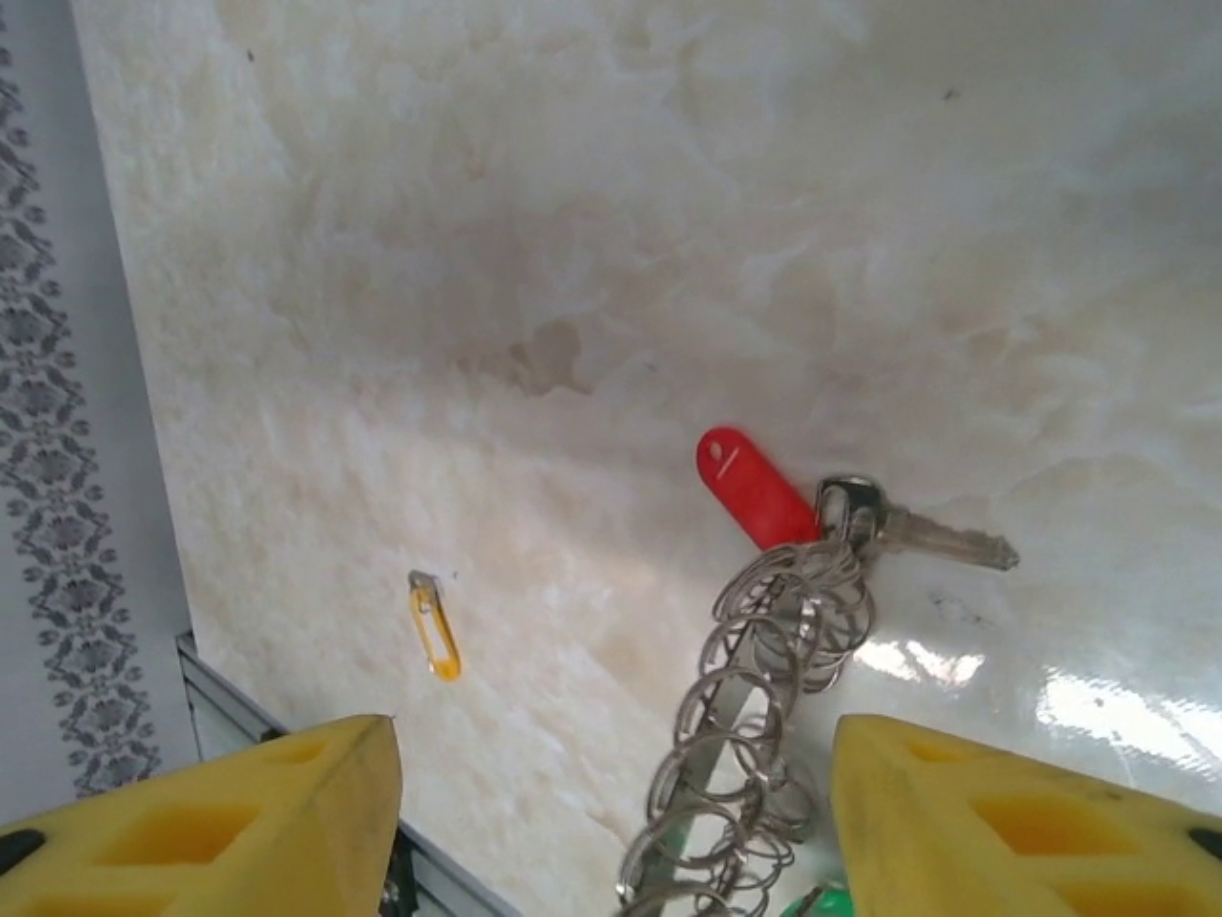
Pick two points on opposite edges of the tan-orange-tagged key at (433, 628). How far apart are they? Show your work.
Actual size ≈ 5.6 cm
Opposite edges: (417, 572), (449, 680)
Size in pixels = √((449 - 417)² + (680 - 572)²) = 113 px
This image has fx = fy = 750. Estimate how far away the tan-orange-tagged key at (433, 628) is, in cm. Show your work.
Distance = focal length · actual size / size in pixels = 750 · 5.6 / 113 = 37.2 cm
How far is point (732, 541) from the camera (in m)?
0.24
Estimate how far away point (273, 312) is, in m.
0.43
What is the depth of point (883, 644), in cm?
20.8
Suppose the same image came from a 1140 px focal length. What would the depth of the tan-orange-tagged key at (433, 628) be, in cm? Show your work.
Distance = focal length · actual size / size in pixels = 1140 · 5.6 / 113 = 56.5 cm
